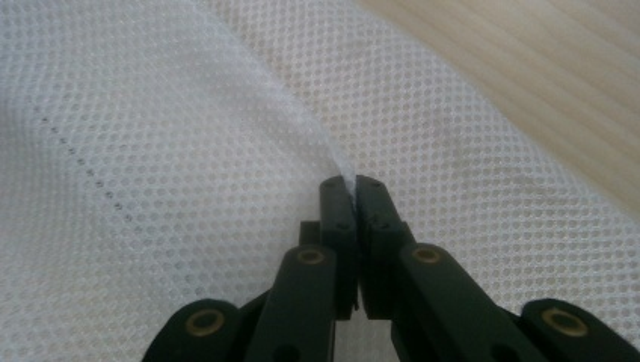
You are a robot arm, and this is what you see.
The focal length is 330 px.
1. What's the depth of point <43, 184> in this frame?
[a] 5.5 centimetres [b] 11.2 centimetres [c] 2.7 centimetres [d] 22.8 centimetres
b
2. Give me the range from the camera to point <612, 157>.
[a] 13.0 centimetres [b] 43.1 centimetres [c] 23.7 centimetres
a
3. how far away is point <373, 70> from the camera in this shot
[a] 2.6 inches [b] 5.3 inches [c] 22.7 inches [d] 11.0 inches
b
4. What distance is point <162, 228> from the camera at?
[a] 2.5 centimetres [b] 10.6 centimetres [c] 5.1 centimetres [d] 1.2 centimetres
b
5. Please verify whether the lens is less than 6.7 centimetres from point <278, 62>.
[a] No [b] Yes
a
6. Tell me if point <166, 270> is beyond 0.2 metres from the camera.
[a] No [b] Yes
a
